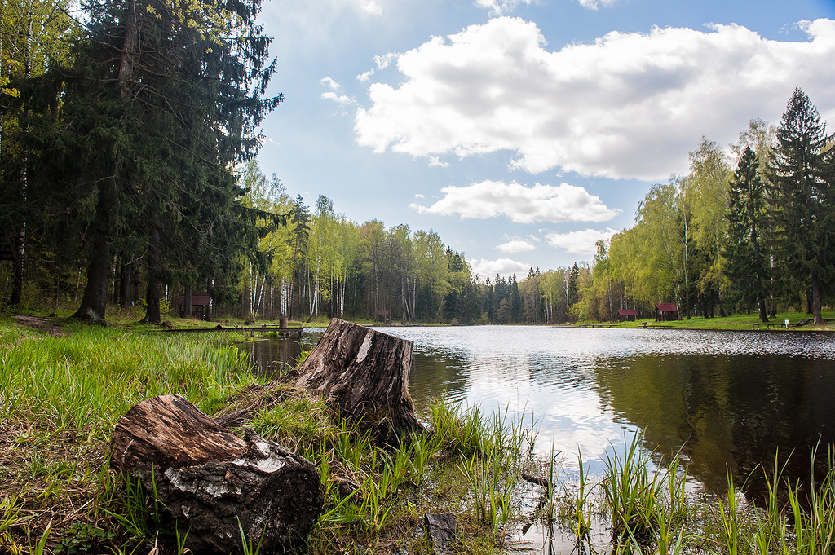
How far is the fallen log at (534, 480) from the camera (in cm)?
383.6
